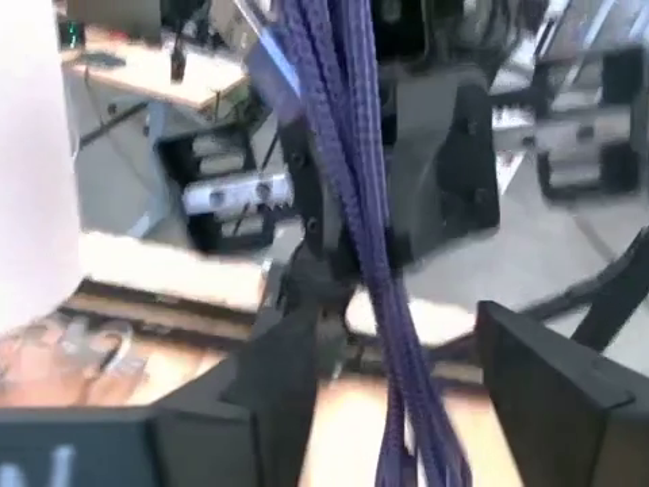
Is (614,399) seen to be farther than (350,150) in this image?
No

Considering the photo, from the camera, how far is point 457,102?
0.481 feet

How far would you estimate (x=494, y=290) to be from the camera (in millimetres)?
2430

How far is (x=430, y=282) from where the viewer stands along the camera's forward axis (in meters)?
2.356

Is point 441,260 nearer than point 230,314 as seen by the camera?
No

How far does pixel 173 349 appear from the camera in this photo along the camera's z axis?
55.7 centimetres

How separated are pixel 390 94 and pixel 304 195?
0.153 ft

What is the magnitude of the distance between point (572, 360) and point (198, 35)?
2.483 meters

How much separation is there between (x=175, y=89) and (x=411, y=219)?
160.4 cm

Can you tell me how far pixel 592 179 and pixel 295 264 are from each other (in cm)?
37.2

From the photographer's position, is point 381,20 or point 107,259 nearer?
point 381,20

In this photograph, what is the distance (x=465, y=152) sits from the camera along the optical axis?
0.498 ft

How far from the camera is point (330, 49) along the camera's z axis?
10.2 cm

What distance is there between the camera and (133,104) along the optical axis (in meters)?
3.169

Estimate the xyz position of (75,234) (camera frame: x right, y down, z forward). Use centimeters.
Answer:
(-20.0, -0.7, 36.9)

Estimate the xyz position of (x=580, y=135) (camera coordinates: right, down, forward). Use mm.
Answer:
(98, -41, 159)

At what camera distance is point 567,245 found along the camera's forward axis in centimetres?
312.8

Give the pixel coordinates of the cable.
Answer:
[367,257]
